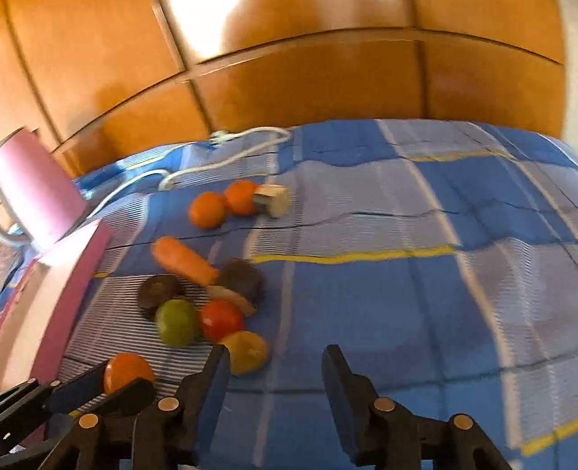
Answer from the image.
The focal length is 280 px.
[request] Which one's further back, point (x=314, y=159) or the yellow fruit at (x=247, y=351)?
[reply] Point (x=314, y=159).
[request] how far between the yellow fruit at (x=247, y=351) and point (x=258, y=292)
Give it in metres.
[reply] 0.045 m.
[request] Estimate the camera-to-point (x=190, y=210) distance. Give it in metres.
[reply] 0.270 m.
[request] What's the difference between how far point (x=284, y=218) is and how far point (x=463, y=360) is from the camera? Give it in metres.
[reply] 0.147 m.
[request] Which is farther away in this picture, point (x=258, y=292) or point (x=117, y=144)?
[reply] Point (x=117, y=144).
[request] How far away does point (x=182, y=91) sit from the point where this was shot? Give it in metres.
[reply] 0.423 m.
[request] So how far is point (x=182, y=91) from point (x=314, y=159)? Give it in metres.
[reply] 0.291 m.
